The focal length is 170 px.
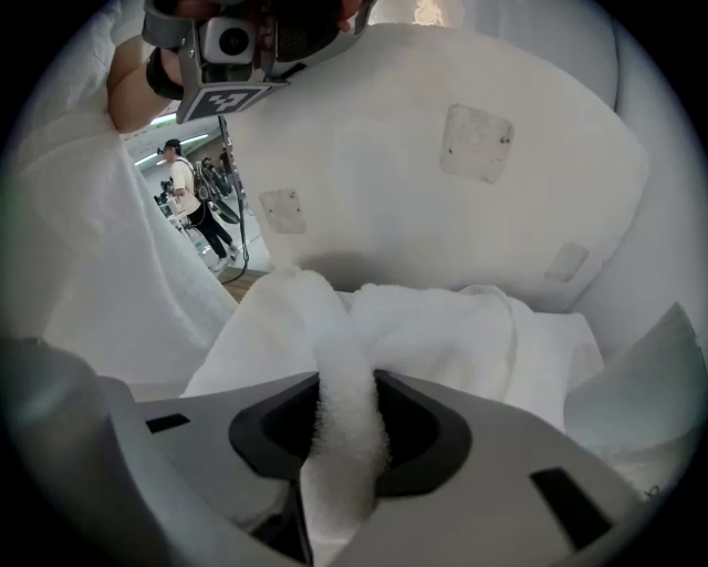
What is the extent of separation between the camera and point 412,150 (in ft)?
0.36

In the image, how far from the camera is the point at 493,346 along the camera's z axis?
0.11m

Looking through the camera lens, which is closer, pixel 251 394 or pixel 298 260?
pixel 251 394

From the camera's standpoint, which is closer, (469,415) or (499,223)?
(469,415)

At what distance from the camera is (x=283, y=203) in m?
0.17

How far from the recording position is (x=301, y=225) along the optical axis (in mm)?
186

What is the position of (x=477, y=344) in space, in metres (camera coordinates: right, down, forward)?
(0.101, 0.046, 0.114)

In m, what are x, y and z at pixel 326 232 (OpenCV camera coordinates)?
(-0.031, -0.064, 0.183)

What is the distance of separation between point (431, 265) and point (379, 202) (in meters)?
0.09

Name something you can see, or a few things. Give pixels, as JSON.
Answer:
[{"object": "white towel", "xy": [455, 333]}]

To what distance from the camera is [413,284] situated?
0.20 m

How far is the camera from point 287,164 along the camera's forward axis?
0.462 ft

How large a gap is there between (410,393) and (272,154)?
23.1 cm

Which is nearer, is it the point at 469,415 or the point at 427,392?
the point at 469,415

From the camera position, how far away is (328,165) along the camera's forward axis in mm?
135

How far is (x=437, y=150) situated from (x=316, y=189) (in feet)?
0.38

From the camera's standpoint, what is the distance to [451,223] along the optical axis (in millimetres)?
138

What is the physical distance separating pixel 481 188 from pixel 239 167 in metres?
0.26
